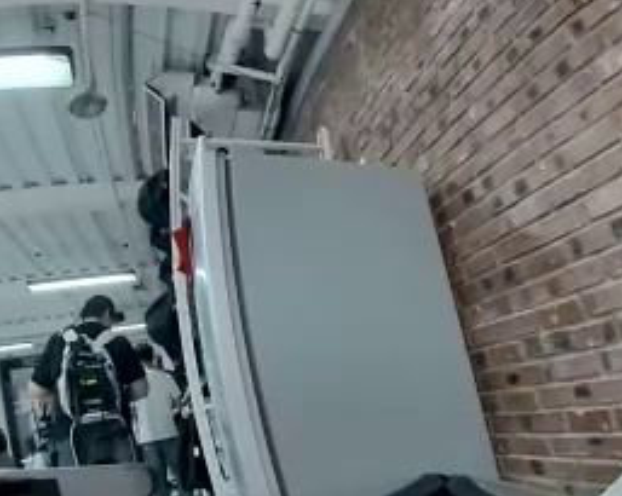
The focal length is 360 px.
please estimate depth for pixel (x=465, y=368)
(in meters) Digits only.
0.773
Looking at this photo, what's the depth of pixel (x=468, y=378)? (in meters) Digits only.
0.765
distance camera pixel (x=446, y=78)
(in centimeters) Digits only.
94.3
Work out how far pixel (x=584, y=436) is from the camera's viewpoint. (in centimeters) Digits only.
53.3
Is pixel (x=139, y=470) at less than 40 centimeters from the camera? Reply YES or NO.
YES.
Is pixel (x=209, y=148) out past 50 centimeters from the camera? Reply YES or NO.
YES.
